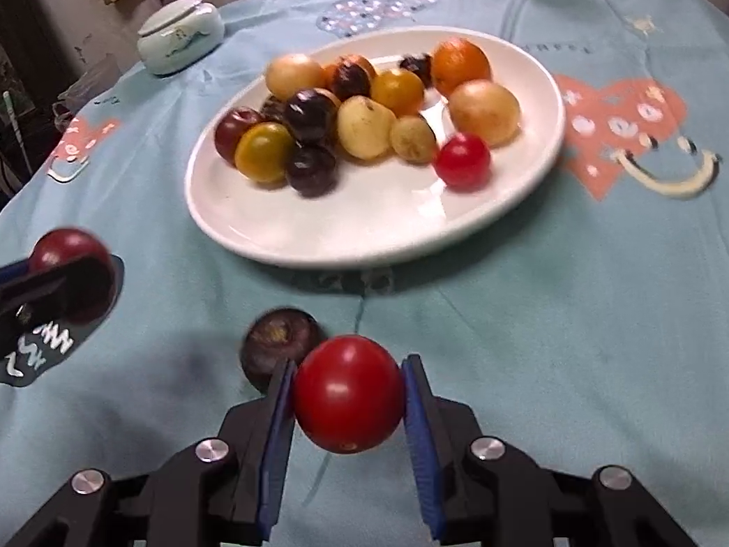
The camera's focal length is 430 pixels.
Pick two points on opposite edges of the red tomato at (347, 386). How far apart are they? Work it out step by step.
Real size ≈ 3.1 cm
Edges: (341, 336), (355, 452)
Apparent size = √((355 − 341)² + (452 − 336)²) = 117 px
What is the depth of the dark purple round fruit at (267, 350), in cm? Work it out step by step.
Real size ≈ 4.1 cm
Edges: (242, 371), (310, 315)
Apparent size = √((310 − 242)² + (371 − 315)²) = 88 px
Distance = focal length × real size / apparent size = 430 × 4.1 / 88 = 20.0 cm
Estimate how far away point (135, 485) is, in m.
0.07
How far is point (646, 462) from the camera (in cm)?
12.6
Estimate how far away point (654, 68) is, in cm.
26.4
